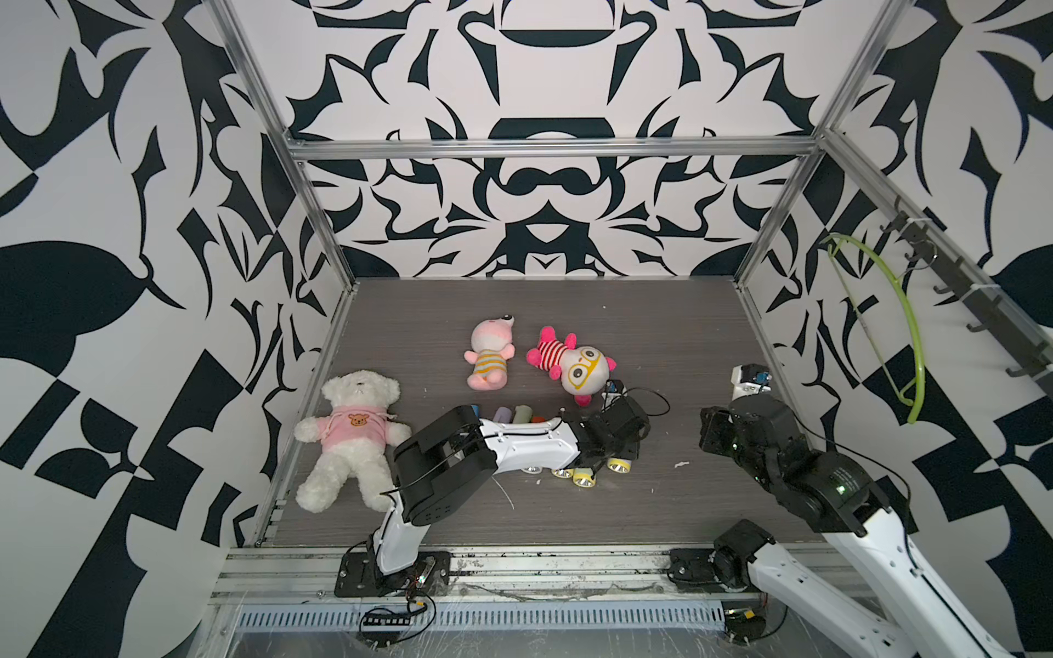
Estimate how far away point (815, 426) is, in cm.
97.0
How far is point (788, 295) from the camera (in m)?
1.07
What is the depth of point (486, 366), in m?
0.97
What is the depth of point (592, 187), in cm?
104.9
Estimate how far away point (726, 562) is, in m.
0.66
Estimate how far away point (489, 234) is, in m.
1.15
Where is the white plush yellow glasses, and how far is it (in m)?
(582, 371), 0.943 m
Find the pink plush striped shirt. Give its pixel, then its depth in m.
(492, 339), 1.006 m
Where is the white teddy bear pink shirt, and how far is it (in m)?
(355, 436), 0.839 m
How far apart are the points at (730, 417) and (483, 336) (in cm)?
60.5
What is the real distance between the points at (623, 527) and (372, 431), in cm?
54.1
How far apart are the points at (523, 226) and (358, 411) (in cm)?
62.2
